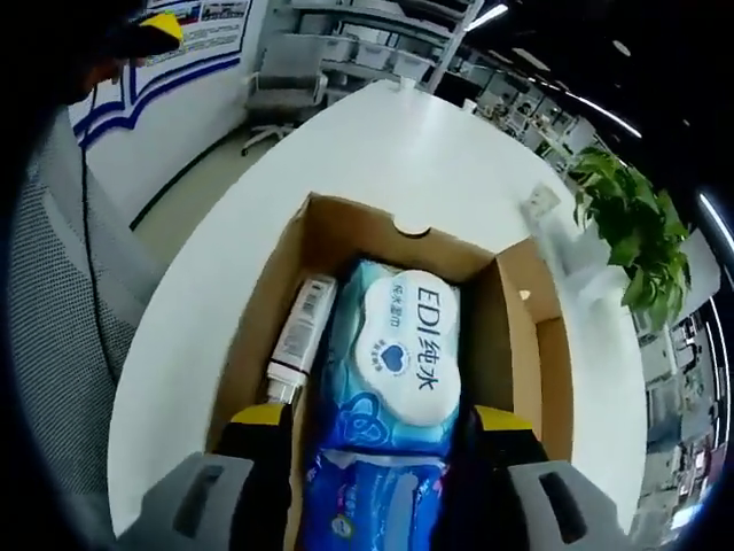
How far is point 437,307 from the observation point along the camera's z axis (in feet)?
0.559

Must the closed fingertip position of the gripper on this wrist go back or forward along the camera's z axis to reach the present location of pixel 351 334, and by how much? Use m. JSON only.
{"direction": "forward", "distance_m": 0.020}

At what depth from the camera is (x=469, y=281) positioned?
0.659 ft

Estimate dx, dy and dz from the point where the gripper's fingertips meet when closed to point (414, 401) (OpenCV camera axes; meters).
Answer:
(0.009, 0.006, 0.002)

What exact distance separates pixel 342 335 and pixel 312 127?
1.398 feet

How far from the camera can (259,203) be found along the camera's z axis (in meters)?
0.246

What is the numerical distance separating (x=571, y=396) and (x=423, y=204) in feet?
1.052

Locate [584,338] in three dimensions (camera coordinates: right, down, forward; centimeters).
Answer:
(38.6, 8.2, 33.0)

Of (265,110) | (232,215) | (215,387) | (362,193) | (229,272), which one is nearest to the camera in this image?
(215,387)

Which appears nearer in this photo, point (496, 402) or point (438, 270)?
point (496, 402)

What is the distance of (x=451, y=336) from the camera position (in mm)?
162

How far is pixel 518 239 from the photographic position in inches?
15.27

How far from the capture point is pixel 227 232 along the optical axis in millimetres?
215

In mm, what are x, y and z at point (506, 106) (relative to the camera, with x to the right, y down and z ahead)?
(2803, -4151, 3579)

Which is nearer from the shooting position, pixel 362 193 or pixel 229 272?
pixel 229 272

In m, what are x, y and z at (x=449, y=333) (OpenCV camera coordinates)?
(0.049, 0.027, 0.162)

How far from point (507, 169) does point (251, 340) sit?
0.794 metres

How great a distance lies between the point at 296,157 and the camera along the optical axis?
1.017 ft

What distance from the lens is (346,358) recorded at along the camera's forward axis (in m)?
0.140

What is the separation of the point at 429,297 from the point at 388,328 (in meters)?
0.043

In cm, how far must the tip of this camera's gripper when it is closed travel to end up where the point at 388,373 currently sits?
1.3

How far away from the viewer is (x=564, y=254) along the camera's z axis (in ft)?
1.412

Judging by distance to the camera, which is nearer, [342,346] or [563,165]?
[342,346]

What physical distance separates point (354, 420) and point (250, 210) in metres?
0.242

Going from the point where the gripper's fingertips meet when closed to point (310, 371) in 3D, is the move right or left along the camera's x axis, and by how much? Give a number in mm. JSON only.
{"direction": "left", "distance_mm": 59}

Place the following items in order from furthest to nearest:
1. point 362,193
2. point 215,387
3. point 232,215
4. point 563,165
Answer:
point 563,165
point 362,193
point 232,215
point 215,387

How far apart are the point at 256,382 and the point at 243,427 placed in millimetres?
66
